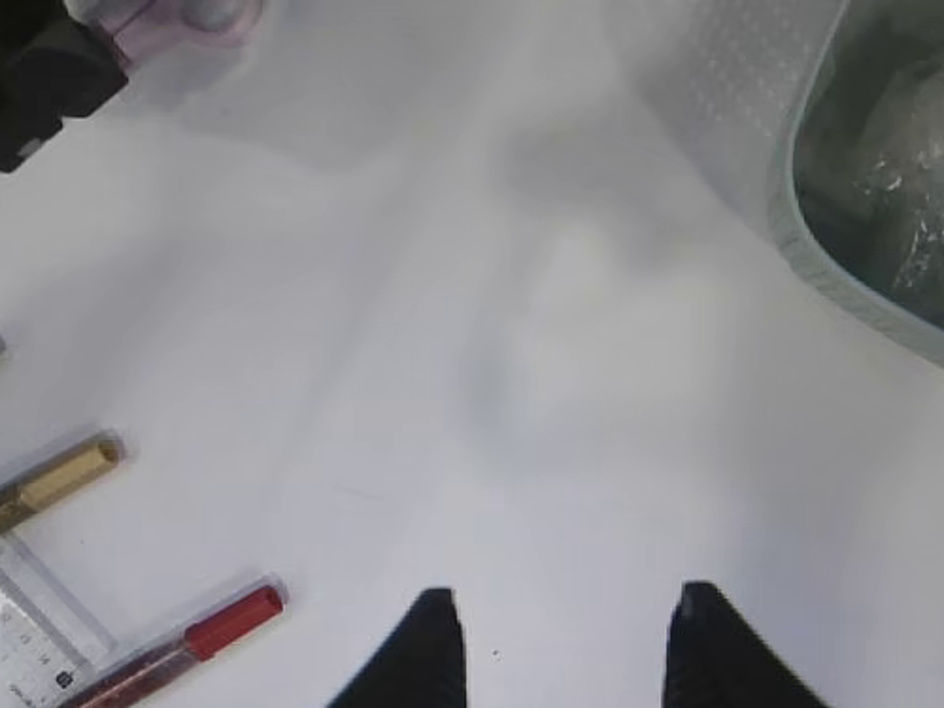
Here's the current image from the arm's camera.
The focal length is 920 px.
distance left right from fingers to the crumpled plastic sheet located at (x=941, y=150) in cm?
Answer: 12.3 right
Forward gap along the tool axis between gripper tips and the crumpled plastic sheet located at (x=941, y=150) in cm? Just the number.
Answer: 19.6
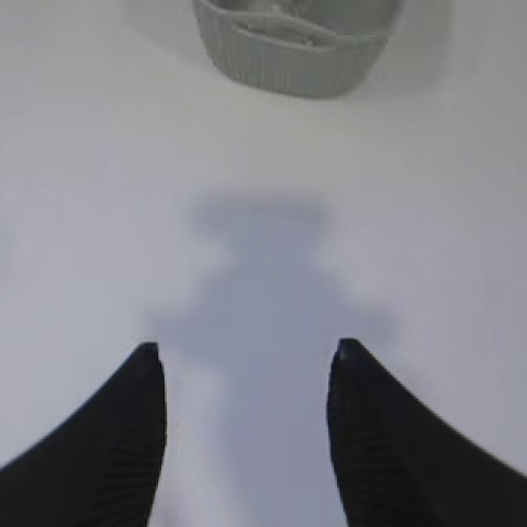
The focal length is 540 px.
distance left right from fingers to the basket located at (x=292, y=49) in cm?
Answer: 3.8 right
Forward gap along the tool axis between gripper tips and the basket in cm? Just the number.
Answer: 29.3
